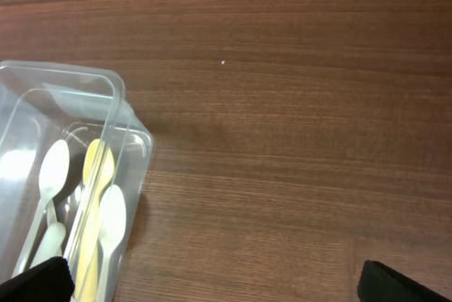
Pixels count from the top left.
Input: Quick check: fingertips to the container at column 37, row 104, along the approach axis, how far?
Output: 223 millimetres.
Input: Quick check: fingertips to the yellow utensil, along the approach axis, how far?
Output: 129 millimetres.
Input: Quick check: fingertips to the spoon at column 57, row 159, along the approach axis, how far?
Output: 205 millimetres.
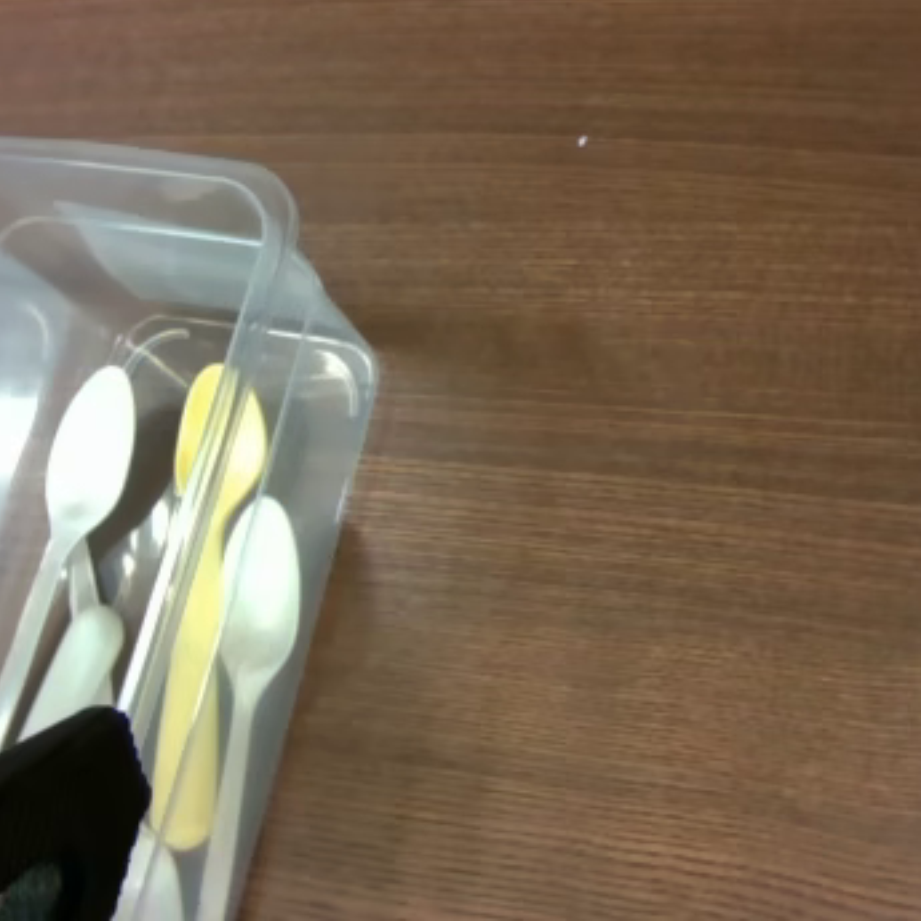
Input: Quick check: fingertips to the container at column 36, row 262, along the approach axis, how far?
Output: 220 millimetres.
Input: Quick check: fingertips to the spoon at column 94, row 436, along the approach axis, how far?
Output: 204 millimetres.
Input: Quick check: fingertips to the yellow utensil, along the approach axis, how far?
Output: 128 millimetres.
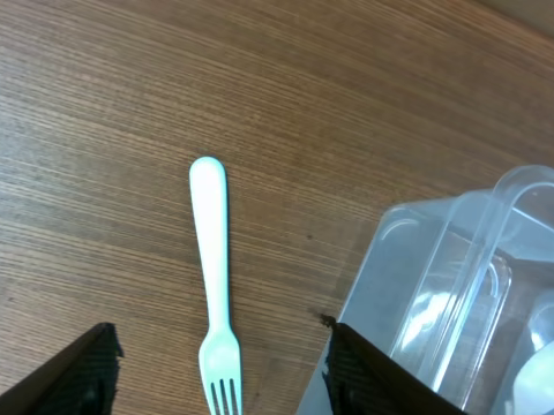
Input: Quick check: fingertips to the spoon at column 546, row 378, along the approach axis, how far?
Output: 106 millimetres.
Input: Quick check: fingertips to the container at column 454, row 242, along the approach axis, how far?
Output: 150 millimetres.
Input: Quick check: fingertips to the fork, along the approach axis, how far?
Output: 97 millimetres.
